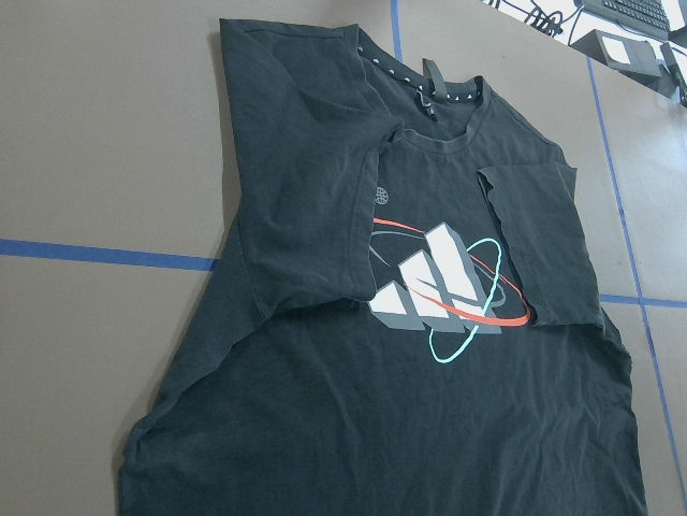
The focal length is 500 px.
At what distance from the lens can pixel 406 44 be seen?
56.6 centimetres

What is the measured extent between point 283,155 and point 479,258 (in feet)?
0.782

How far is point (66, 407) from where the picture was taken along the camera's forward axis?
30.0 centimetres

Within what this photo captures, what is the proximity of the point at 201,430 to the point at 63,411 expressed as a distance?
0.084 m

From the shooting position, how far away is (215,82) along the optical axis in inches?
16.53

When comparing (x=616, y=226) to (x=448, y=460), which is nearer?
(x=448, y=460)

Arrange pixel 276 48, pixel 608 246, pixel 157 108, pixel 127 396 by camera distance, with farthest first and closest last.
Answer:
pixel 608 246 → pixel 276 48 → pixel 157 108 → pixel 127 396

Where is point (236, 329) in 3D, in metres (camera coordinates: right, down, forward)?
(-0.078, 0.050, 0.363)

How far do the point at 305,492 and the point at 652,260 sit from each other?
25.04 inches

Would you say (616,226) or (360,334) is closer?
(360,334)

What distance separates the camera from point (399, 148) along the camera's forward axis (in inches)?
20.09

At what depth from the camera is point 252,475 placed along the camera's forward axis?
0.344 m

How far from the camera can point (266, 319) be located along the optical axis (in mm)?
385

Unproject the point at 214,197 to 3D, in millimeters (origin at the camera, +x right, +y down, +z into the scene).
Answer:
(-102, -50, 392)

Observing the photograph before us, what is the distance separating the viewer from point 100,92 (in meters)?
0.362

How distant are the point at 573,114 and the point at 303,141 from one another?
478mm

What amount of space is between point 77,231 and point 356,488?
0.898 ft

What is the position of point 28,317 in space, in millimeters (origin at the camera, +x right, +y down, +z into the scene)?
(-192, 34, 302)

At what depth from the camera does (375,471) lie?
0.395 m

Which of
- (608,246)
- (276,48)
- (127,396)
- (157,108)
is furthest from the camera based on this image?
(608,246)

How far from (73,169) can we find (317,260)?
189mm

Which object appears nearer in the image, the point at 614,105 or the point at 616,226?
the point at 616,226

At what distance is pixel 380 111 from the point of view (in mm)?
507
